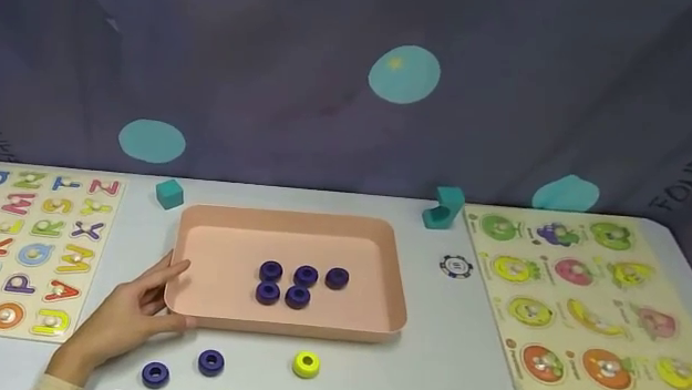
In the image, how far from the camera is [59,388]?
0.406 meters

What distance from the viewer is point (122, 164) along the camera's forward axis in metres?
0.710

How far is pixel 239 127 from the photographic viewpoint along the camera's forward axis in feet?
2.257

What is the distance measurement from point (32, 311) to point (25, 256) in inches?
3.70

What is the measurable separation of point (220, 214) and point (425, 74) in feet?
0.991

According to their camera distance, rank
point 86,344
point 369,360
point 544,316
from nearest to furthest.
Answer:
point 86,344 < point 369,360 < point 544,316

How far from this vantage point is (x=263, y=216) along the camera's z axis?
691mm

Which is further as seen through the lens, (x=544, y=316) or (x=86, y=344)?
(x=544, y=316)

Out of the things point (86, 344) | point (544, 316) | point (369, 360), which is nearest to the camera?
point (86, 344)

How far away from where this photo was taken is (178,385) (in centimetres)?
50.7

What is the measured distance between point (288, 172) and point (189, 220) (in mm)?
166

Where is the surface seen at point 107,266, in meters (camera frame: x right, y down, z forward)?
(-0.291, 0.095, 0.594)

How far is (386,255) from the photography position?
67.6 centimetres

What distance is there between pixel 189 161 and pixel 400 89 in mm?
292

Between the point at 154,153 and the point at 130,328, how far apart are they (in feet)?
1.028

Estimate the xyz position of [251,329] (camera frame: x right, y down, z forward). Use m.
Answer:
(-0.103, 0.170, 0.576)

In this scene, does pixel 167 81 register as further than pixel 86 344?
Yes

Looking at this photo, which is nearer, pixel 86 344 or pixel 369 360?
pixel 86 344

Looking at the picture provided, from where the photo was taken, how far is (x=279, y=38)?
0.583m

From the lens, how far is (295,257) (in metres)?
0.651

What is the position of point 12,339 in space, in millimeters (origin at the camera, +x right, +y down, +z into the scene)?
(-363, 175, 492)

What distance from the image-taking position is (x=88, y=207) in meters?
0.655

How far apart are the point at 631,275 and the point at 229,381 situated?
52.0cm
